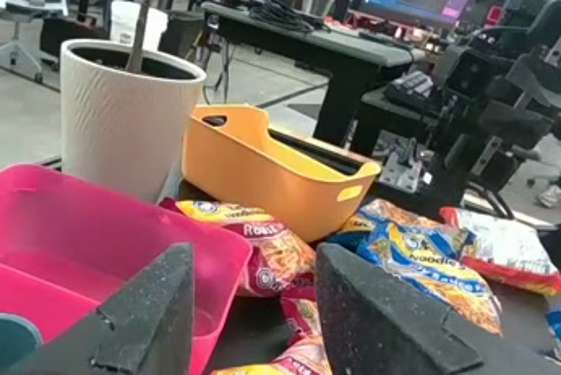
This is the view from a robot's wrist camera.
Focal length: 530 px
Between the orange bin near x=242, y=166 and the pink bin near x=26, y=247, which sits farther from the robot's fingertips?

orange bin

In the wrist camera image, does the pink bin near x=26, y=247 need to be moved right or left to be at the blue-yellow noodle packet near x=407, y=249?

right

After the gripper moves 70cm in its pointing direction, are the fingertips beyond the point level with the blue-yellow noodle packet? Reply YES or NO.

YES

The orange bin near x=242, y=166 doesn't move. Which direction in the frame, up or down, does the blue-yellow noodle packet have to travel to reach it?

up

